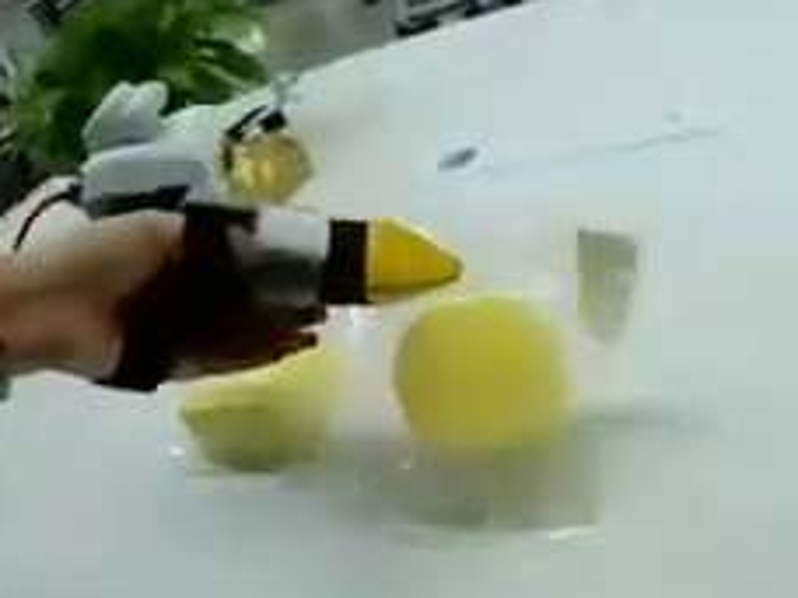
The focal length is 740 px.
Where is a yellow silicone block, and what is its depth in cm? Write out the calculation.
Location: (477, 354)
Endpoints: (397, 372), (568, 372)
Apparent span = 568 - 397 = 171 px
Real span ≈ 8.2 cm
Depth = focal length · real span / apparent span = 740 · 8.2 / 171 = 35.5 cm
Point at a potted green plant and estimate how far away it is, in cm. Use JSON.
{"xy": [166, 33], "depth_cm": 85.7}
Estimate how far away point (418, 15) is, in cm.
345.2
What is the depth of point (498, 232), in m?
0.547
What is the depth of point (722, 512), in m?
0.273
